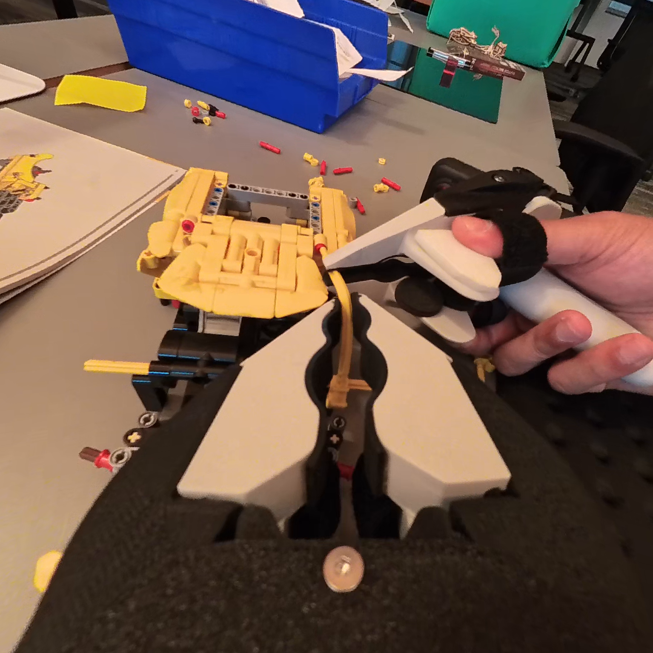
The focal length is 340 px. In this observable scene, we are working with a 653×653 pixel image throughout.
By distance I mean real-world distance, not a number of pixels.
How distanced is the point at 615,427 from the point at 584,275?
0.09m

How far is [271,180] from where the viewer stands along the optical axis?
0.34m

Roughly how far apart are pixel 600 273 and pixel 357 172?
0.28 meters

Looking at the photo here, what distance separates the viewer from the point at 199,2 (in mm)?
370

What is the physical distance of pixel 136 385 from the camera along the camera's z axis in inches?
5.74

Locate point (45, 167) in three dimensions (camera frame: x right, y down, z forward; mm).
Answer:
(-220, -125, 291)

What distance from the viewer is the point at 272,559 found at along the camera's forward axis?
51mm

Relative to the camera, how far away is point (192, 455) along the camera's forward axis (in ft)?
0.24

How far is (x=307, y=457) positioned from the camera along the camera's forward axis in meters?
0.07

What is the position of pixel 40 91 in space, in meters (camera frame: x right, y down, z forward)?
(-0.288, -0.238, 0.376)

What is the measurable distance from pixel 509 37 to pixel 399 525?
4.495 feet

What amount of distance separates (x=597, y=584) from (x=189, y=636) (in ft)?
0.19

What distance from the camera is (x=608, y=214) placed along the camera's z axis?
0.492ft

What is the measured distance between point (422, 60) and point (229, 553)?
40.27 inches

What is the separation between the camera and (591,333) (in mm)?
157

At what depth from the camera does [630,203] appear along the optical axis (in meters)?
2.29

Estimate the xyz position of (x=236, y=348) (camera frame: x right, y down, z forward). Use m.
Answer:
(-0.038, 0.010, 0.150)

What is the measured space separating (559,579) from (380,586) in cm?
2.8
